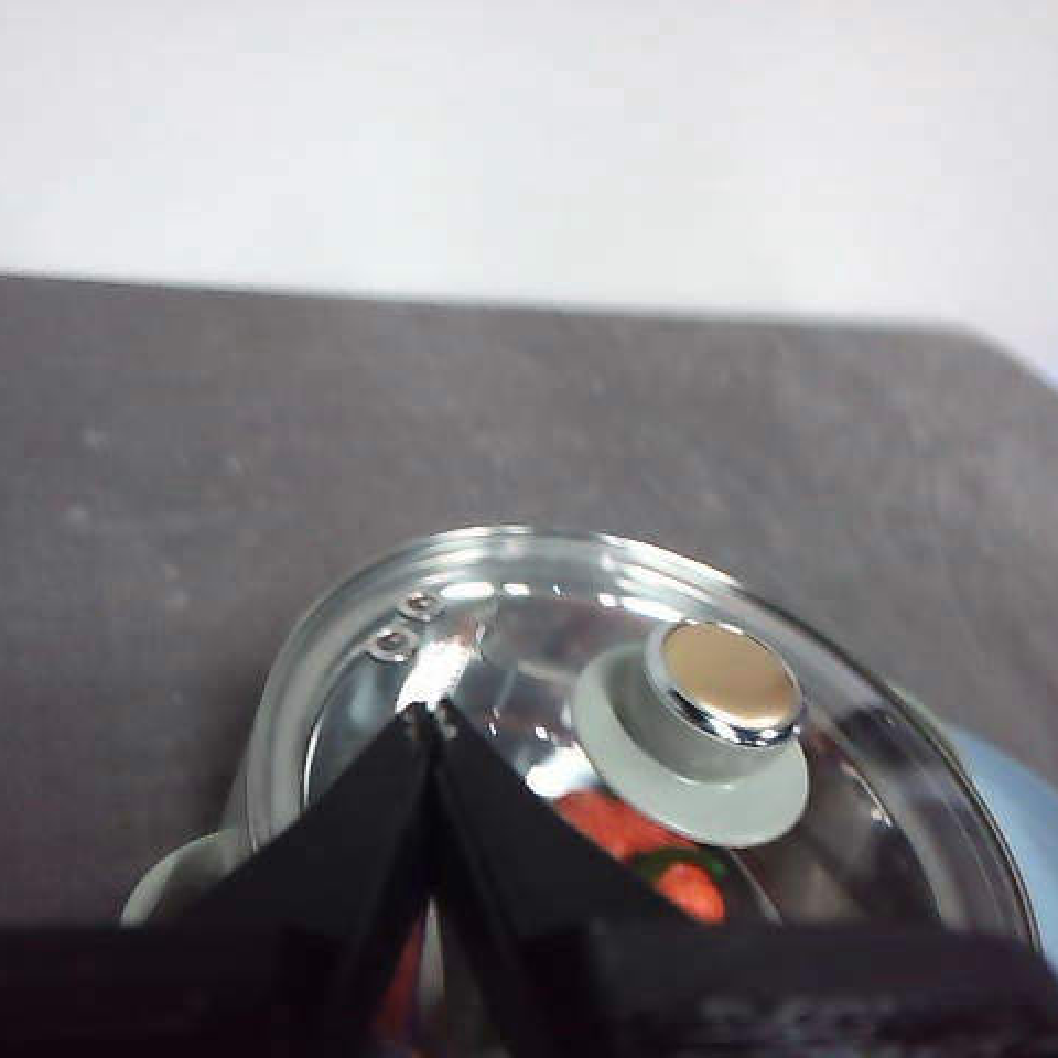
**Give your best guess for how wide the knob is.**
0.058 m

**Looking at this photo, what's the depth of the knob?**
0.259 m

